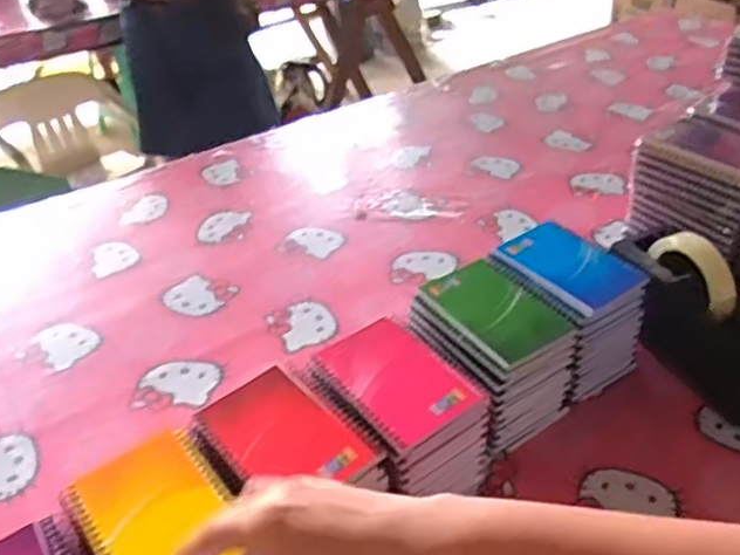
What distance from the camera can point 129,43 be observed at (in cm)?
178.3

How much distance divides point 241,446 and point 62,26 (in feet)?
5.174

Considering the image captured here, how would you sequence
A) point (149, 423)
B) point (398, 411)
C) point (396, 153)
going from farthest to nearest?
1. point (396, 153)
2. point (149, 423)
3. point (398, 411)

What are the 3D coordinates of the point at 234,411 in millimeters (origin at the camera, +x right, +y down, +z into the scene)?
(-103, 103, 551)

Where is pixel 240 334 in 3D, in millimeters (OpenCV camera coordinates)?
(-142, 63, 793)

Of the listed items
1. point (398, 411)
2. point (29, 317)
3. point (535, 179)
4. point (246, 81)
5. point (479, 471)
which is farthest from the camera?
point (246, 81)

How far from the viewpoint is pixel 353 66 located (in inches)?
97.64

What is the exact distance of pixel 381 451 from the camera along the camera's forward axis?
525 millimetres

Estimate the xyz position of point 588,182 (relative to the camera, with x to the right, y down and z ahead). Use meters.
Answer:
(0.315, -0.138, 1.002)

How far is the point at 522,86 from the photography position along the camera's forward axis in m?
1.310

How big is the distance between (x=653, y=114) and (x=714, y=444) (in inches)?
29.45

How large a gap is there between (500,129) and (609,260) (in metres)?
0.574

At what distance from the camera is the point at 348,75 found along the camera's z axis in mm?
2534

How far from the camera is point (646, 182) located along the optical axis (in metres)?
0.745

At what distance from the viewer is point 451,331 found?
24.26 inches

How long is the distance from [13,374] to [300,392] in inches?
14.64

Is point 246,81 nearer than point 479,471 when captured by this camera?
No

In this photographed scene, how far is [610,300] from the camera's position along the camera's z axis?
0.627 m

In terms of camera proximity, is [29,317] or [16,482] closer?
[16,482]

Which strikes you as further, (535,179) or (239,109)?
(239,109)

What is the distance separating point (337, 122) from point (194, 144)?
749 mm

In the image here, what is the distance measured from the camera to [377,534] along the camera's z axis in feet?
1.145

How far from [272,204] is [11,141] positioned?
156.5cm
